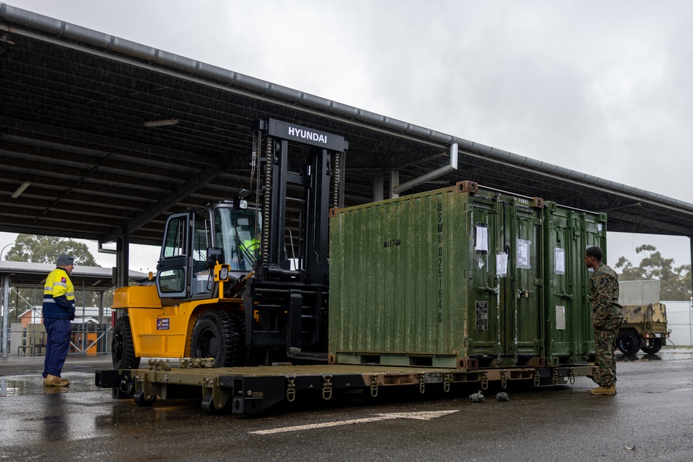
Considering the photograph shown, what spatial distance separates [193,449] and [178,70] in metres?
8.11

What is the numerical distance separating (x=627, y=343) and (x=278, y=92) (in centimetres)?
1972

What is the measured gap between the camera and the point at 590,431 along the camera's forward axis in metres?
5.75

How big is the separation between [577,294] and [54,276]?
25.2 ft

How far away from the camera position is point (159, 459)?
4660 millimetres

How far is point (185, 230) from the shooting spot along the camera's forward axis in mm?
11352

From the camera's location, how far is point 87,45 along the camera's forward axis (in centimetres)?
1065

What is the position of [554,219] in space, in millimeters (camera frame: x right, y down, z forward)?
(2914, -165, 10125)

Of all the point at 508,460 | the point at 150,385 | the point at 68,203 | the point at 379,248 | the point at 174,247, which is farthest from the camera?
the point at 68,203

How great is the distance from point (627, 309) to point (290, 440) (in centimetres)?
2398

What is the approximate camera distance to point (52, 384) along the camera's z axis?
10.7 meters

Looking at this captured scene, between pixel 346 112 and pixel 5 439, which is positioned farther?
pixel 346 112

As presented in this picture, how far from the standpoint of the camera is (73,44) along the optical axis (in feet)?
34.6

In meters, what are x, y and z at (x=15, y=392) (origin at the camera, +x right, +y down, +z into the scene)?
(-4.52, 2.21, 9.85)

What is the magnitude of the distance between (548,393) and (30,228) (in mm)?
22327

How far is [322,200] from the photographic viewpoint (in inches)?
439

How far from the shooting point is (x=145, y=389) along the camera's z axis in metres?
7.69

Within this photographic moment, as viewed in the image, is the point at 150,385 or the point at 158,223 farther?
the point at 158,223

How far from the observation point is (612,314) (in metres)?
9.02

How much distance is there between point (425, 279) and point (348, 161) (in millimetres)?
8604

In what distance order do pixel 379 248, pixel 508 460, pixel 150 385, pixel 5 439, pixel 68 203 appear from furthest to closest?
pixel 68 203 → pixel 379 248 → pixel 150 385 → pixel 5 439 → pixel 508 460

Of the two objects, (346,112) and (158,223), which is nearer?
(346,112)

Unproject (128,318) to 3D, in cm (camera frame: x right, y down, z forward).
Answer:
(-381, 152, 1259)
